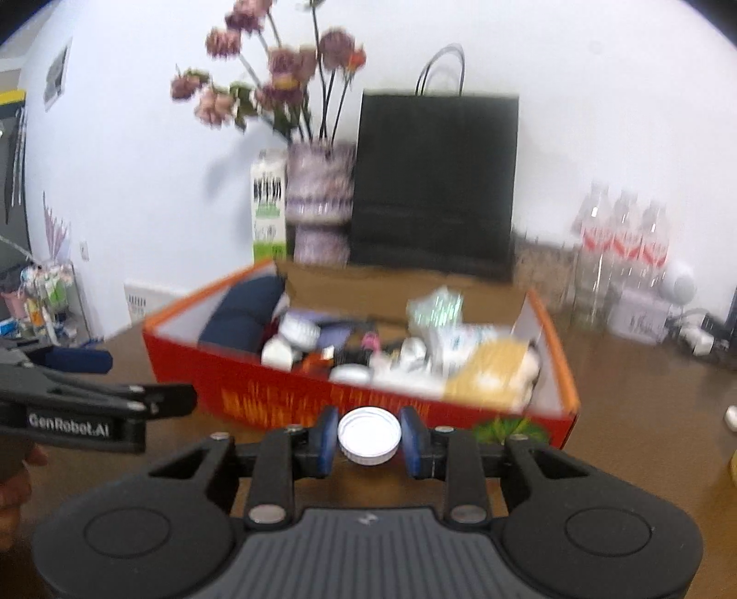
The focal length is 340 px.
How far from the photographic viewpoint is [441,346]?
29.7cm

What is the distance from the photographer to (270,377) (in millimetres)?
213

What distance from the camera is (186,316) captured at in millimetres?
294

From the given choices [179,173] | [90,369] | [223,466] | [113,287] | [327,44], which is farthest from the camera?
[113,287]

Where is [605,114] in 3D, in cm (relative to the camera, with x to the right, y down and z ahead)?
(41.8, -38.7, 40.3)

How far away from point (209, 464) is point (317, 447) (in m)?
0.033

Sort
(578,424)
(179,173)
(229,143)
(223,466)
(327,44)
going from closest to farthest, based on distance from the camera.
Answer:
1. (223,466)
2. (578,424)
3. (327,44)
4. (229,143)
5. (179,173)

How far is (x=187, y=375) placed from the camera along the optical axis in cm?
24.4

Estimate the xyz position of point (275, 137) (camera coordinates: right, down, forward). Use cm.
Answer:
(-20.9, -43.4, 65.2)

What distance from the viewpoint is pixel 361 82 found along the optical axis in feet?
1.756

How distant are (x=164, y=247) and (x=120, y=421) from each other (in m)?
1.022

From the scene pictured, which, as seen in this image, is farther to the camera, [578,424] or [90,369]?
[578,424]

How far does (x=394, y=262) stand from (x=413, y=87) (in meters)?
0.343

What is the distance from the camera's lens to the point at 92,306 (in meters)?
1.260

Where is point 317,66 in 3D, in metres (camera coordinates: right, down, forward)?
(-0.081, -0.411, 0.407)

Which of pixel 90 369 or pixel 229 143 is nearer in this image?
pixel 90 369

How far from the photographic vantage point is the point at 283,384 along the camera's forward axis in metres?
0.213

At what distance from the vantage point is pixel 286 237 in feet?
2.104

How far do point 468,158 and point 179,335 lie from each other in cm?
44.6

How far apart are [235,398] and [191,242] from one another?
31.55 inches

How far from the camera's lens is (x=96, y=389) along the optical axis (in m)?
0.107

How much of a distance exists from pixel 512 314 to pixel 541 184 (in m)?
0.308

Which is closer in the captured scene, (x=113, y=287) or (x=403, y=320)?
(x=403, y=320)
